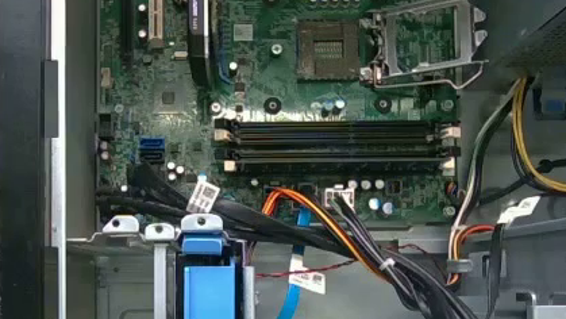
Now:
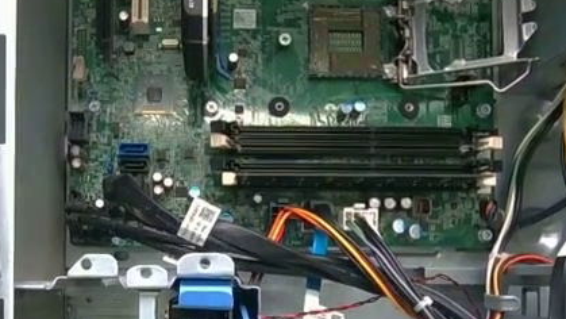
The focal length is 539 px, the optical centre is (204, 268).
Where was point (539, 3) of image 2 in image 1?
[489, 14]
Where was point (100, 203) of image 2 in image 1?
[124, 188]
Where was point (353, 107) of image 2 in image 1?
[334, 105]
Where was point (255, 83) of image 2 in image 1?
[253, 86]
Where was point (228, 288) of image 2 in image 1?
[219, 240]
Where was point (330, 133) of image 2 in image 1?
[315, 126]
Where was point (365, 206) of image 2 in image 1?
[343, 187]
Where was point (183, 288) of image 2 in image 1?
[185, 240]
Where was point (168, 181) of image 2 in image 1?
[180, 169]
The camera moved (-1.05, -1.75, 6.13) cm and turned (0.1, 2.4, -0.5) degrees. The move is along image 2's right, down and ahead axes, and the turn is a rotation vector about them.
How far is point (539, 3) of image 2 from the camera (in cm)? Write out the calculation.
In image 1: (489, 14)
Lens distortion: small
Without the rotation = (489, 14) rotated by (-0.1, -2.4, 0.5) degrees = (463, 23)
Shift in x = 463 - 539 = -76 px
Pixels from centre = 463 - 204 = 259 px
Depth = (focal length · move right - pixels from centre · move ahead) / shift = (539 · (-1.05) - 259 · 6.13) / (-76) = (-565.95 - 1587.67) / (-76) = -2153.62 / (-76) = 28.3 cm
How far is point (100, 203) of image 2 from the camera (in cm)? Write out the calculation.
In image 1: (124, 188)
Lens distortion: small
Without the rotation = (124, 188) rotated by (-0.1, -2.4, 0.5) degrees = (101, 188)
Shift in y = 188 - 203 = -15 px
Pixels from centre = 188 - 268 = -80 px
Depth = (focal length · move down - pixels from centre · move ahead) / shift = (539 · (-1.75) - (-80) · 6.13) / (-15) = (-943.25 - (-490.4)) / (-15) = -452.85 / (-15) = 30.2 cm
